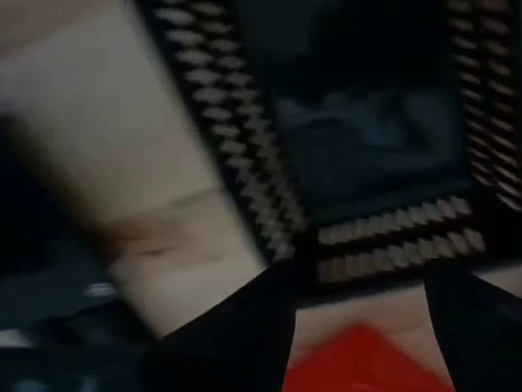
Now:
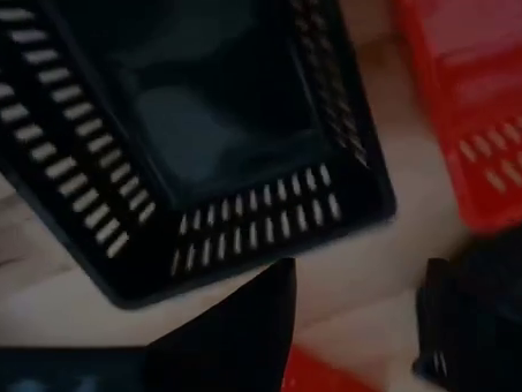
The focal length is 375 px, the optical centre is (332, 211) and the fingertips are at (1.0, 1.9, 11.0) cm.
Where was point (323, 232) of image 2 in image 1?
[460, 259]
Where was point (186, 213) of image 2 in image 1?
[324, 226]
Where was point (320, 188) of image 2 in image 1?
[459, 220]
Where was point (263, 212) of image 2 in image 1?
[399, 236]
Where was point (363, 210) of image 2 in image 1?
[509, 249]
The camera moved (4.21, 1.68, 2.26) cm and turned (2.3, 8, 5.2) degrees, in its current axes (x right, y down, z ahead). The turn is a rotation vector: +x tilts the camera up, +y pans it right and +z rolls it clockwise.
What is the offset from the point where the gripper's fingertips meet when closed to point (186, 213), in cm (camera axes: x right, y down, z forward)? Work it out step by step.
In image 1: (324, 226)
Lens distortion: small
With the camera's turn undone = (324, 226) rotated by (-2.3, -8, -5.2) degrees = (273, 244)
Shift in x = 273 - 186 = 87 px
Pixels from centre = 273 - 332 = -59 px
Depth = (focal length * move right - pixels from centre * move ahead) / shift = (375 * 4.21 - (-59) * 2.26) / 87 = (1578.75 - (-133.34)) / 87 = 1712.09 / 87 = 19.7 cm
Right of the camera = (x - centre x) * depth / focal length = (186 - 332) * 19.7 / 375 = -7.7 cm
Down from the camera = (y - centre y) * depth / focal length = (213 - 211) * 19.7 / 375 = 0.1 cm
From the fingertips = (right, down, depth) - fingertips = (-7.7, 0.1, 19.7) - (1.0, 1.9, 11.0) = (-8.7, -1.8, 8.7) cm
Between the fingers? no
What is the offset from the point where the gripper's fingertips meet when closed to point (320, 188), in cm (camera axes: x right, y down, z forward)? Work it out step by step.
In image 1: (459, 220)
Lens distortion: small
With the camera's turn undone = (459, 220) rotated by (-2.3, -8, -5.2) degrees = (404, 226)
Shift in x = 404 - 320 = 84 px
Pixels from centre = 404 - 332 = 72 px
Depth = (focal length * move right - pixels from centre * move ahead) / shift = (375 * 4.21 - 72 * 2.26) / 84 = (1578.75 - 162.72) / 84 = 1416.03 / 84 = 16.9 cm
Right of the camera = (x - centre x) * depth / focal length = (320 - 332) * 16.9 / 375 = -0.5 cm
Down from the camera = (y - centre y) * depth / focal length = (188 - 211) * 16.9 / 375 = -1.0 cm
From the fingertips = (right, down, depth) - fingertips = (-0.5, -1.0, 16.9) - (1.0, 1.9, 11.0) = (-1.5, -2.9, 5.9) cm
Between the fingers? no
